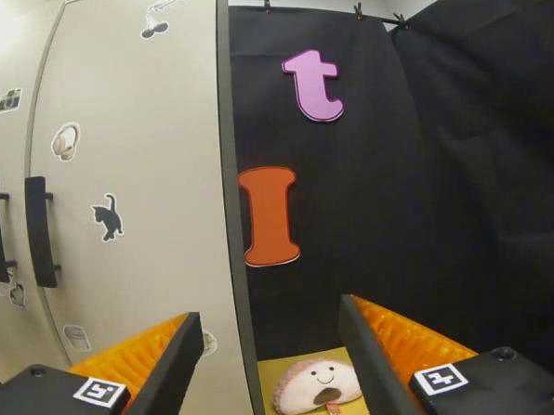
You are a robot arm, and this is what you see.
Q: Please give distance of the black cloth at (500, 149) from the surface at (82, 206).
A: ~92.3 centimeters
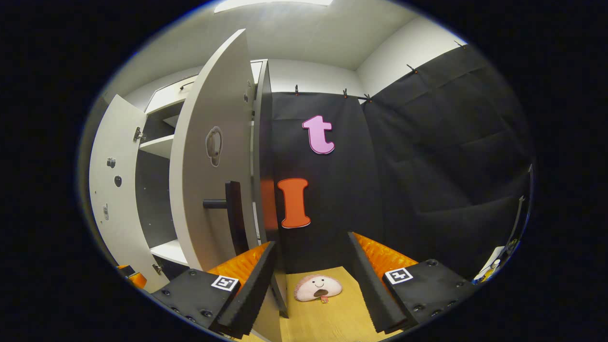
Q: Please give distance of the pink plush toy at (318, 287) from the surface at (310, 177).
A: ~63.2 centimeters
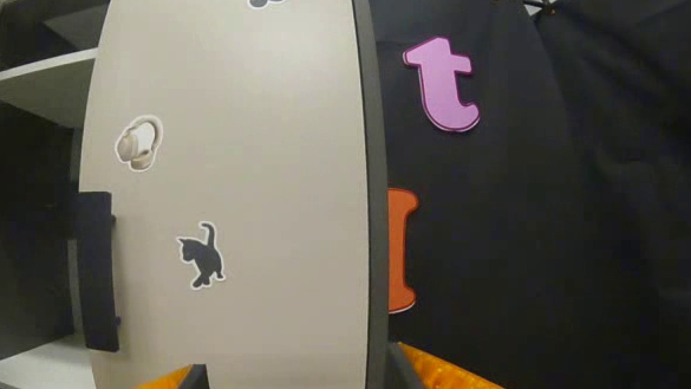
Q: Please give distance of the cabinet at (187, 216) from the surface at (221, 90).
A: ~12.0 centimeters
